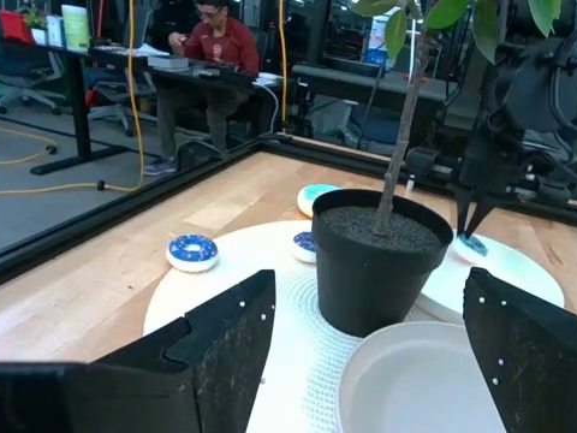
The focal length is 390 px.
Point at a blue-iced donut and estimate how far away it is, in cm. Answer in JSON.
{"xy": [192, 250], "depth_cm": 38.8}
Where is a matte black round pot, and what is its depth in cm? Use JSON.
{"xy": [372, 277], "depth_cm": 30.0}
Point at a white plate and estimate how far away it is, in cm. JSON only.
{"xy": [411, 385], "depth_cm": 29.6}
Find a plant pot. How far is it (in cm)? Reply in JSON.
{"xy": [40, 34], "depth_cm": 211.7}
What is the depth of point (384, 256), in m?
0.287
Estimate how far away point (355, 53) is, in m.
1.170
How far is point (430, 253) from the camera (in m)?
0.294
